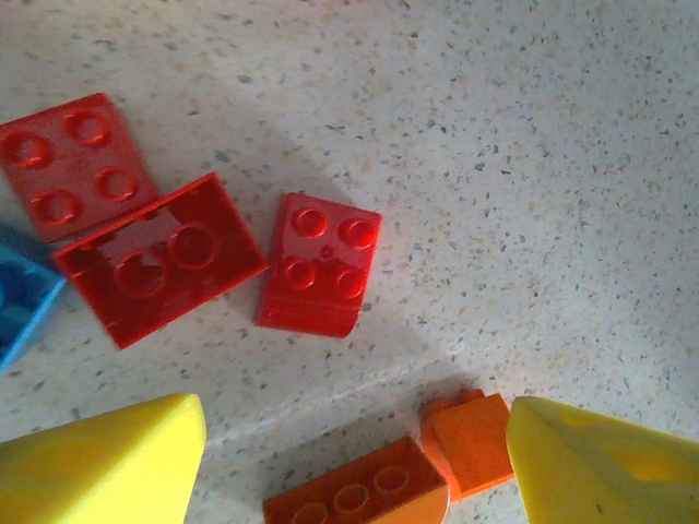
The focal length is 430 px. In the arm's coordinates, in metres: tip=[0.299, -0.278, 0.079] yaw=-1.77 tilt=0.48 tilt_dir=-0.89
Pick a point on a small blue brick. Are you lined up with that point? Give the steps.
Small blue brick: at (33, 284)
Spot straight below the gripper: (298, 337)
Error right in the image ≈ -0.075 m
Error up in the image ≈ 0.026 m
Image right, in the arm's axes = (cos(yaw), sin(yaw)) = (cos(-1.77), sin(-1.77)) = (-0.198, -0.980)
Image up, in the arm's axes = (-sin(yaw), cos(yaw)) = (0.980, -0.198)
Move = error right × image right + error up × image up = -0.075 × (-0.198, -0.980) + 0.026 × (0.980, -0.198) = (0.040, 0.068) m
Goal = tip + move = (0.299, -0.278) + (0.040, 0.068) = (0.339, -0.210) m
Distance to move = √(0.040² + 0.068²) = 0.079 m
Lined up (within 0.02 m)? 0.079 ≥ 0.02, so no
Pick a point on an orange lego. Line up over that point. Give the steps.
Orange lego: at (464, 442)
Spot straight below the gripper: (298, 337)
Error right in the image ≈ 0.057 m
Error up in the image ≈ -0.040 m
Image right, in the arm's axes = (cos(yaw), sin(yaw)) = (cos(-1.77), sin(-1.77)) = (-0.198, -0.980)
Image up, in the arm's axes = (-sin(yaw), cos(yaw)) = (0.980, -0.198)
Move = error right × image right + error up × image up = 0.057 × (-0.198, -0.980) + (-0.040) × (0.980, -0.198) = (-0.050, -0.048) m
Goal = tip + move = (0.299, -0.278) + (-0.050, -0.048) = (0.249, -0.326) m
Distance to move = √((-0.050)² + (-0.048)²) = 0.069 m
Already lined up (within 0.02 m)? 0.069 ≥ 0.02, so no
